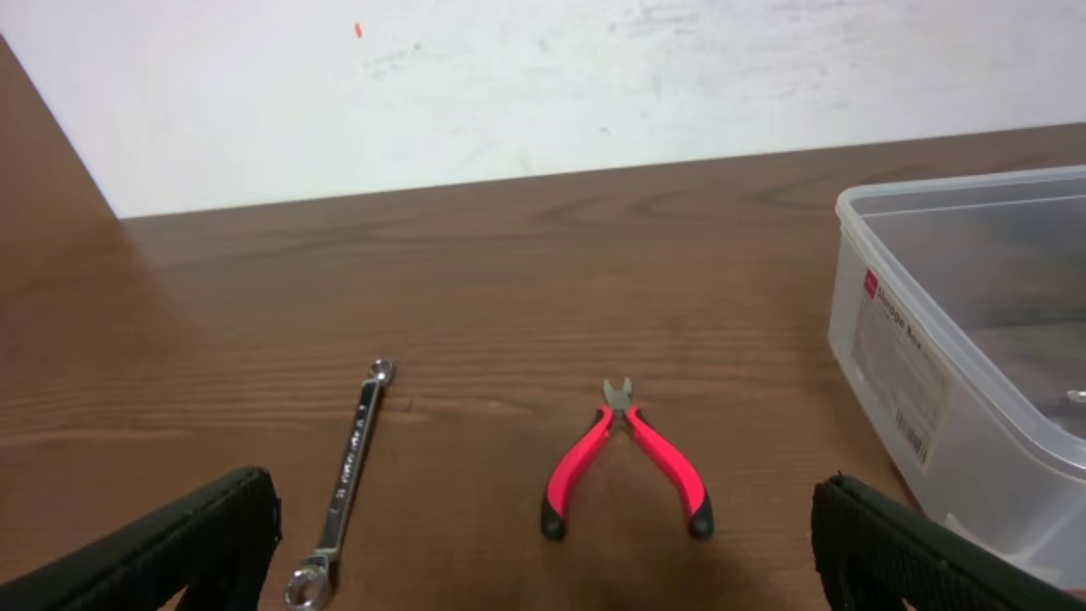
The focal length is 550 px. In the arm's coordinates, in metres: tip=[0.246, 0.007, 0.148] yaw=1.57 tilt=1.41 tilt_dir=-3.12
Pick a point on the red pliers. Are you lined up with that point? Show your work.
Red pliers: pixel (616, 413)
Spot straight below the gripper: below the picture
Error right in the picture ≈ 0.022 m
Error up in the picture ≈ 0.160 m
Picture right, in the arm's axes = (cos(yaw), sin(yaw)) = (cos(1.57), sin(1.57)) = (0.001, 1.000)
Picture up, in the arm's axes = (-sin(yaw), cos(yaw)) = (-1.000, 0.001)
Move = error right × picture right + error up × picture up = 0.022 × (0.001, 1.000) + 0.160 × (-1.000, 0.001) = (-0.160, 0.022) m
Target = tip + move = (0.246, 0.007) + (-0.160, 0.022) = (0.086, 0.029) m
Length of the move = √((-0.160)² + 0.022²) = 0.162 m
Lined up (within 0.02 m)? 0.162 ≥ 0.02, so no
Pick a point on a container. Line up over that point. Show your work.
Container: pixel (959, 289)
Spot straight below the gripper: below the picture
Error right in the picture ≈ 0.240 m
Error up in the picture ≈ 0.224 m
Picture right, in the arm's axes = (cos(yaw), sin(yaw)) = (cos(1.57), sin(1.57)) = (0.001, 1.000)
Picture up, in the arm's axes = (-sin(yaw), cos(yaw)) = (-1.000, 0.001)
Move = error right × picture right + error up × picture up = 0.240 × (0.001, 1.000) + 0.224 × (-1.000, 0.001) = (-0.224, 0.240) m
Target = tip + move = (0.246, 0.007) + (-0.224, 0.240) = (0.022, 0.247) m
Length of the move = √((-0.224)² + 0.240²) = 0.328 m
Already lined up (within 0.02 m)? 0.328 ≥ 0.02, so no
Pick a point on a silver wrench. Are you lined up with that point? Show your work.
Silver wrench: pixel (311, 584)
Spot straight below the gripper: below the picture
Error right in the picture ≈ -0.126 m
Error up in the picture ≈ 0.072 m
Picture right, in the arm's axes = (cos(yaw), sin(yaw)) = (cos(1.57), sin(1.57)) = (0.001, 1.000)
Picture up, in the arm's axes = (-sin(yaw), cos(yaw)) = (-1.000, 0.001)
Move = error right × picture right + error up × picture up = -0.126 × (0.001, 1.000) + 0.072 × (-1.000, 0.001) = (-0.072, -0.126) m
Target = tip + move = (0.246, 0.007) + (-0.072, -0.126) = (0.174, -0.119) m
Length of the move = √((-0.072)² + (-0.126)²) = 0.145 m
Lined up (within 0.02 m)? 0.145 ≥ 0.02, so no
